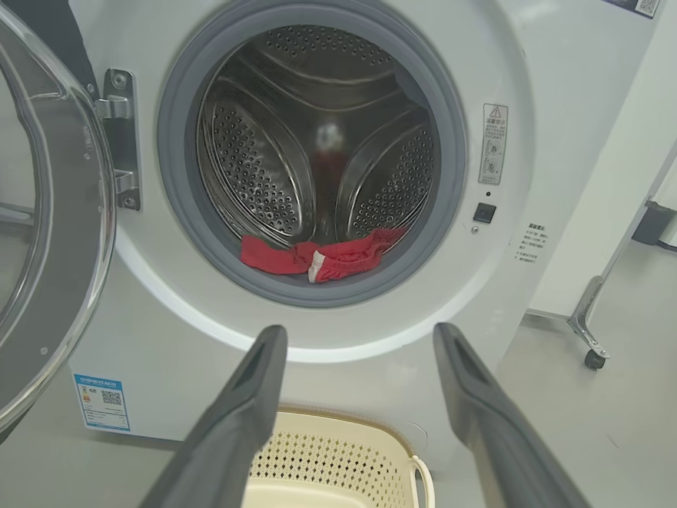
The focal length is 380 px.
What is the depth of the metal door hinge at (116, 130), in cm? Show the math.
True span ≈ 13.6 cm
Edge pixels: (112, 69), (122, 207)
Apparent span = √((122 - 112)² + (207 - 69)²) = 138 px
Depth = focal length × true span / apparent span = 380 × 13.6 / 138 = 37.4 cm
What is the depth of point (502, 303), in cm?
46.8
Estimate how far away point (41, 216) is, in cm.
27.8
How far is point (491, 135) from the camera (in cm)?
38.6
